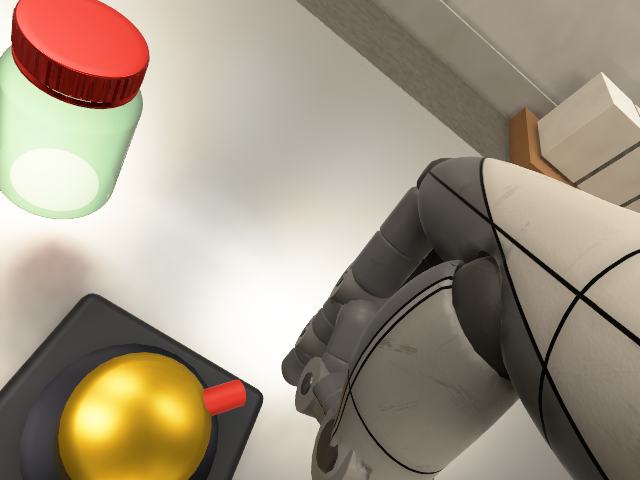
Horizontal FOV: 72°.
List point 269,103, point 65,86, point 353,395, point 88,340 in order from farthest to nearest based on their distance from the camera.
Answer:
1. point 269,103
2. point 88,340
3. point 65,86
4. point 353,395

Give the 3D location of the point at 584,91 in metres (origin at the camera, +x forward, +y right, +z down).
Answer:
(3.012, 1.797, -1.009)

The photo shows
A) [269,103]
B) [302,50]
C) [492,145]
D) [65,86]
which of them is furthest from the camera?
[492,145]

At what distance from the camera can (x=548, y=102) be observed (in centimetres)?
338.4

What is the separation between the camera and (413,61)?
3.10 meters

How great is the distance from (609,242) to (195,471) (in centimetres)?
25.8

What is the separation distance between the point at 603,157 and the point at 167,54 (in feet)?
10.37

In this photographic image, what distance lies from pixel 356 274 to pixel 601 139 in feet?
10.69

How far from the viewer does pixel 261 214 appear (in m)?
0.42

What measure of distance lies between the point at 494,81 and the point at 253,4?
128.09 inches

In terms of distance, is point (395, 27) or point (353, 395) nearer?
point (353, 395)

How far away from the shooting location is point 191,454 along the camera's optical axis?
23.2 cm

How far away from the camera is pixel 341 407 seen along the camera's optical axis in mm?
103

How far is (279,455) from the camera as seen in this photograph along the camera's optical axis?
1.022 ft

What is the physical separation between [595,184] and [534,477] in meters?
3.13

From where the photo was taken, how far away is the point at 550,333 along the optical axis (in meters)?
0.07

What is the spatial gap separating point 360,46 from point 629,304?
2.96 m

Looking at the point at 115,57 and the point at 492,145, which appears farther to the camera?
the point at 492,145

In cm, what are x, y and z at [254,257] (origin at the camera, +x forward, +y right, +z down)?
(38.8, -5.7, 1.5)

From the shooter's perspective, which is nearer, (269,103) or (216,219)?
(216,219)

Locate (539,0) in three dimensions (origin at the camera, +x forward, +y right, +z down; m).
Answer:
(3.020, 1.495, -1.631)

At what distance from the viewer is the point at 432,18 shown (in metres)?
3.23

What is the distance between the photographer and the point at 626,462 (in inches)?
2.09
